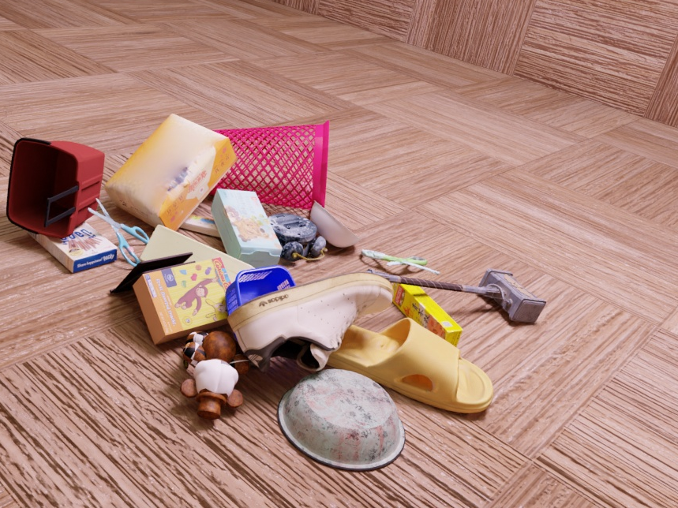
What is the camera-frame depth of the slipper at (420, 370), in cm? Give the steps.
Edges: (344, 332), (493, 393)
Real span across the view ~ 21.6 cm
Span in pixels = sqrt((493 - 344)**2 + (393 - 332)**2) = 161 px
Focal length ~ 720 px
Distance = focal length * real span / span in pixels = 720 * 21.6 / 161 = 96.6 cm
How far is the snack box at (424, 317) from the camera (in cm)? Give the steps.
Edges: (395, 284), (457, 345)
Real span across the view ~ 13.2 cm
Span in pixels = sqrt((457 - 395)**2 + (345 - 284)**2) = 87 px
Distance = focal length * real span / span in pixels = 720 * 13.2 / 87 = 109.2 cm
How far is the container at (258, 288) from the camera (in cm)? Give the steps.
Edges: (225, 303), (290, 273)
Real span across the view ~ 9.7 cm
Span in pixels = sqrt((290 - 225)**2 + (303 - 273)**2) = 72 px
Distance = focal length * real span / span in pixels = 720 * 9.7 / 72 = 97.0 cm
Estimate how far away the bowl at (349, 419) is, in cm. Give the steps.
Edges: (278, 421), (401, 421)
Real span across the view ~ 14.9 cm
Span in pixels = 401 - 278 = 123 px
Distance = focal length * real span / span in pixels = 720 * 14.9 / 123 = 87.2 cm
